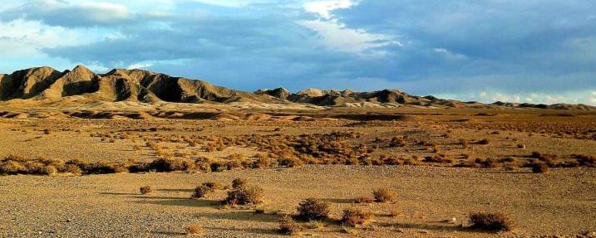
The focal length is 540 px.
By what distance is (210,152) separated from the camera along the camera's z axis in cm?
3867

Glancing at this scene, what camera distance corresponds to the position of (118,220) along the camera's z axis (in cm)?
1442

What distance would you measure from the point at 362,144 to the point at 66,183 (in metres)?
27.4

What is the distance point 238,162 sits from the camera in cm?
3105

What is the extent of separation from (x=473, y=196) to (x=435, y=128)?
41.4m

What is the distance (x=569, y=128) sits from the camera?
64998 mm

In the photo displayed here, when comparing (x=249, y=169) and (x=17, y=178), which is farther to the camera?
(x=249, y=169)

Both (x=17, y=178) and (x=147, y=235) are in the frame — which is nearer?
(x=147, y=235)

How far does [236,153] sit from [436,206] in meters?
22.2

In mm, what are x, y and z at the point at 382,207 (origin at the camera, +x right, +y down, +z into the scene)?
(2600, 2728, 16671)

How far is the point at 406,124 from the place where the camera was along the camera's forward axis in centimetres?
7394

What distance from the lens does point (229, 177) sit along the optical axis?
80.9 feet

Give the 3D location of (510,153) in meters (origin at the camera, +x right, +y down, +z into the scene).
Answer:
(14.30, 2.29, 36.50)

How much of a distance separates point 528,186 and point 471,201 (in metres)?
4.62

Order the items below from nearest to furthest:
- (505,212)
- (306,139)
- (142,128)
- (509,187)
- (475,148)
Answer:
(505,212) → (509,187) → (475,148) → (306,139) → (142,128)

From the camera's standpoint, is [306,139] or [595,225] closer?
[595,225]

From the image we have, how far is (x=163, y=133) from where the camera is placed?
202 ft

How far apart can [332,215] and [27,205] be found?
923 cm

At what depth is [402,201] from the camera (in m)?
17.8

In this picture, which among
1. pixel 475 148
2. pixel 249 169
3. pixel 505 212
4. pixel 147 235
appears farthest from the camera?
pixel 475 148

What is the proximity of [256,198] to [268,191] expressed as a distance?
10.5ft

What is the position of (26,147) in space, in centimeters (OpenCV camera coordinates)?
(-1963, 204, 3938)

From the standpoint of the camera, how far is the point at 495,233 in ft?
43.6
